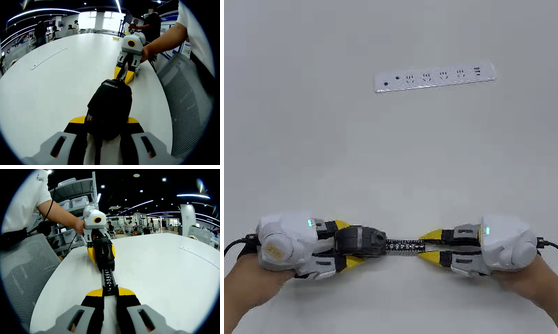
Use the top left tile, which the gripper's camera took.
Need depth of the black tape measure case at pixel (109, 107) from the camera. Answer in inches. Roughly 2.7 inches from the viewpoint.
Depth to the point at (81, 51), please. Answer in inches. Roughly 14.7 inches.
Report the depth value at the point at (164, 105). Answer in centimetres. 17.4 centimetres.
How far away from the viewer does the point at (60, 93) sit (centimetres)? The point at (60, 93) sits about 15.4 centimetres away.
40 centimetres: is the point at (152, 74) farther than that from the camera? Nope.
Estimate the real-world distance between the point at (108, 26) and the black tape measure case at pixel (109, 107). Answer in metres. It comes to 5.868 metres.
